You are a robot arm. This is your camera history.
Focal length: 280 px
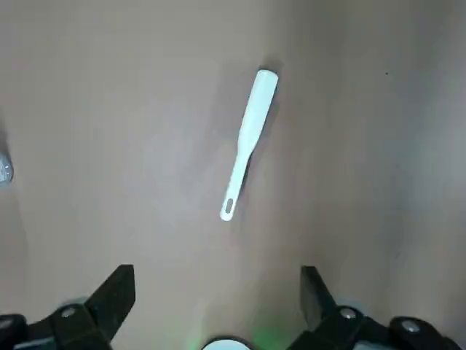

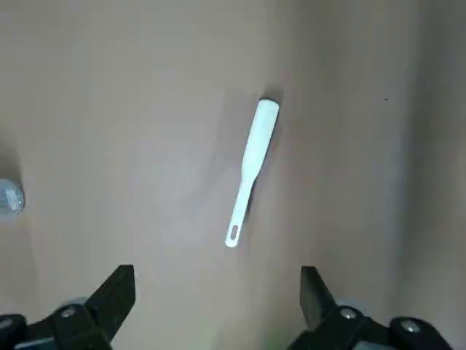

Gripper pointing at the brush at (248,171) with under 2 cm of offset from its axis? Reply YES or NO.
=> NO
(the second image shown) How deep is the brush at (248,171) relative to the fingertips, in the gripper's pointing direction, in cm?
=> 37.7
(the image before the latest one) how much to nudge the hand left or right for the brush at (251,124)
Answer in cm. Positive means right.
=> +3.3
